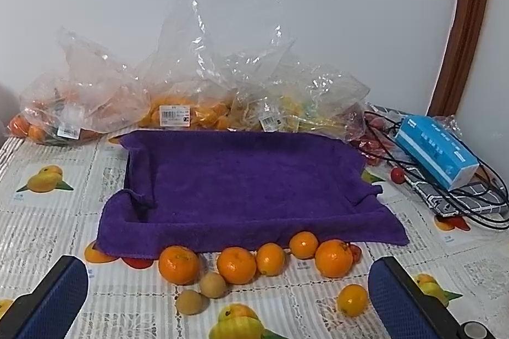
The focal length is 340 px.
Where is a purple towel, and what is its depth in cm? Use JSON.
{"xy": [205, 192], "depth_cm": 46.3}
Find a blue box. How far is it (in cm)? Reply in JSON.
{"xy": [447, 159], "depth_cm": 49.5}
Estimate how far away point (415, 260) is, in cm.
39.2
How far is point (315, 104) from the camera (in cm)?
44.3
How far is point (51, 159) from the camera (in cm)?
48.6
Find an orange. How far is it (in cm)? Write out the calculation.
Location: (178, 263)
Endpoints: (158, 265), (199, 265)
Size in pixels = 199 − 158 = 41 px
Actual size ≈ 4.2 cm
Distance from the camera = focal length × actual size ÷ size in pixels = 340 × 4.2 ÷ 41 = 34.8 cm
